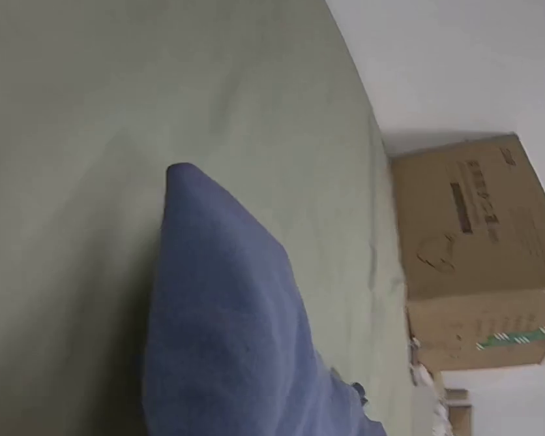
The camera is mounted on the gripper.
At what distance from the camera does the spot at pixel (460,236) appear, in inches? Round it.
39 in.
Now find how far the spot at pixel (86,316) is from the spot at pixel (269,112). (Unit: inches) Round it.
9 in.
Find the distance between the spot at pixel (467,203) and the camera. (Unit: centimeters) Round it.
107 cm.
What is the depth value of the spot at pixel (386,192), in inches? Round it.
38 in.
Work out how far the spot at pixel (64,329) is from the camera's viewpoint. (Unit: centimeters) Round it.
10 cm.
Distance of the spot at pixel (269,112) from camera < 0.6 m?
Yes.
